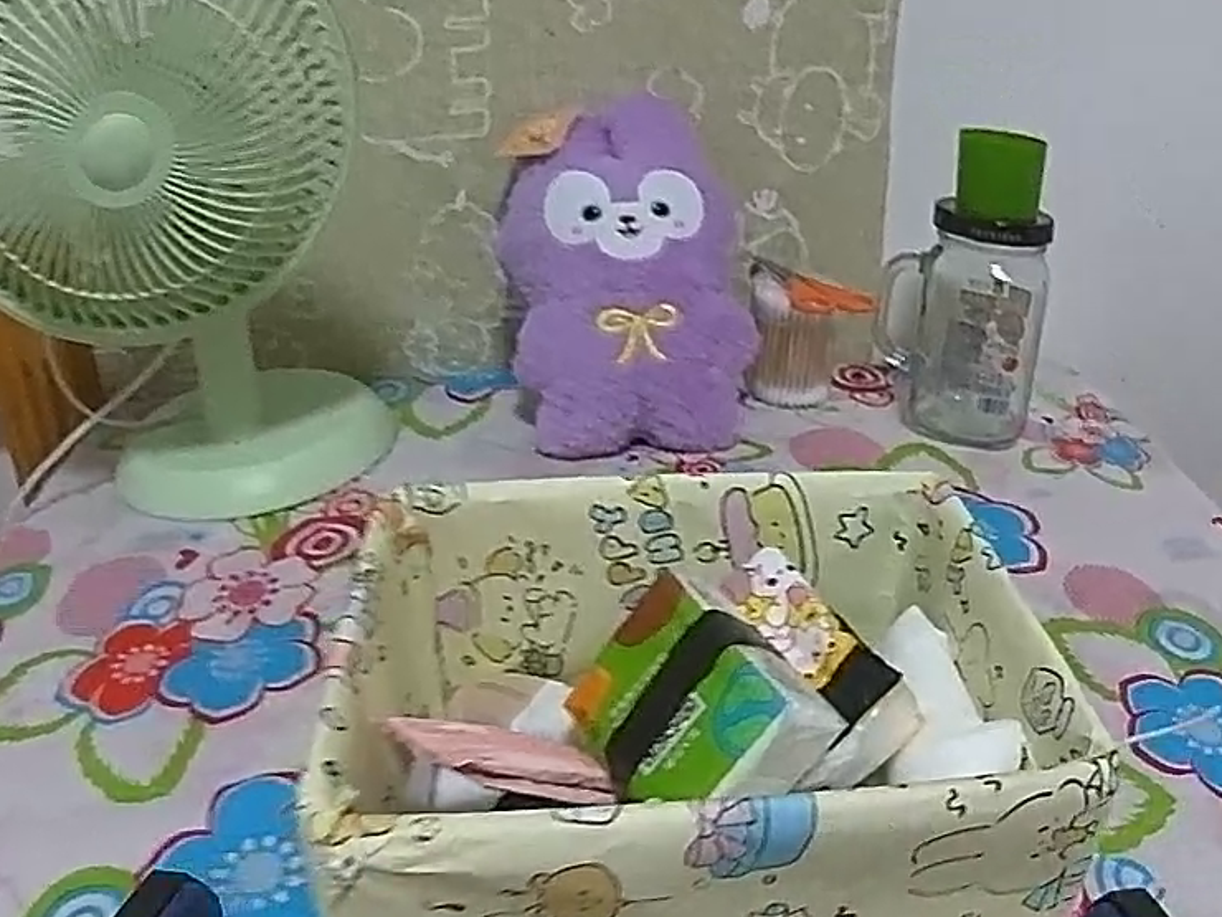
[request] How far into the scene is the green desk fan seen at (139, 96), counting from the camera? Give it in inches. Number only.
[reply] 14.1
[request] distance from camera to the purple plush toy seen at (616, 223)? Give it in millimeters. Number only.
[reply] 546
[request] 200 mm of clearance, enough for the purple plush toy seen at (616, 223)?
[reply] Yes
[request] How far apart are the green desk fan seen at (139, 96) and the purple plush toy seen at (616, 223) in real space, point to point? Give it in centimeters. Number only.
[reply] 27.5
